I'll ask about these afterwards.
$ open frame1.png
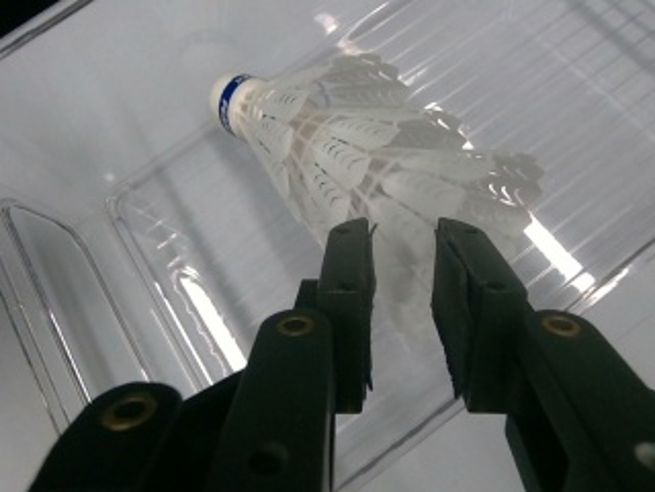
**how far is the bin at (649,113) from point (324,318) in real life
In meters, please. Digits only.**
0.175

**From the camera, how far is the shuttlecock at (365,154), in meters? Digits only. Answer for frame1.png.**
0.128

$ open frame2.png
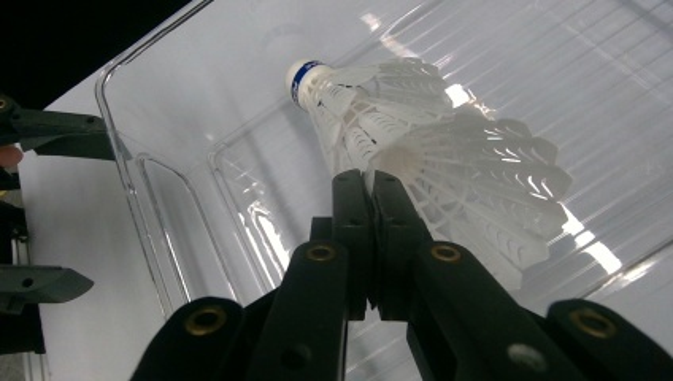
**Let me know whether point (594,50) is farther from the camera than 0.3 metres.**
no

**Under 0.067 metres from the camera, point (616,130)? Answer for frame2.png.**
no

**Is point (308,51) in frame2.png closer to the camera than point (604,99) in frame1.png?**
no

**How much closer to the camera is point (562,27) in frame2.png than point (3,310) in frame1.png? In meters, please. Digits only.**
0.036

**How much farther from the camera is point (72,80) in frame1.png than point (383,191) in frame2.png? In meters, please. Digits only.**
0.144

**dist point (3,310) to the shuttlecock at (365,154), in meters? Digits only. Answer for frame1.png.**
0.181

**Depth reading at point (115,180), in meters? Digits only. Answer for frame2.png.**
0.226

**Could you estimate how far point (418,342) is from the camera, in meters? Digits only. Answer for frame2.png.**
0.071

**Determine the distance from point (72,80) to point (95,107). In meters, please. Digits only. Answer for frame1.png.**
0.023

